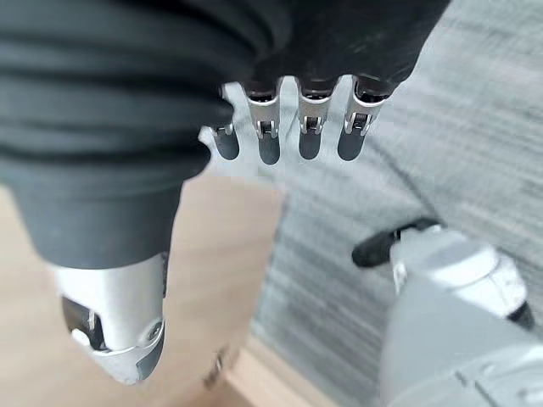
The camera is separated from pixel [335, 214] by 668 millimetres.
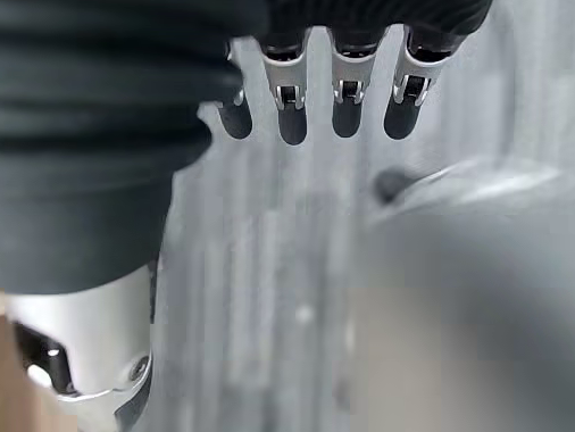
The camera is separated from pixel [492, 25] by 585 millimetres.
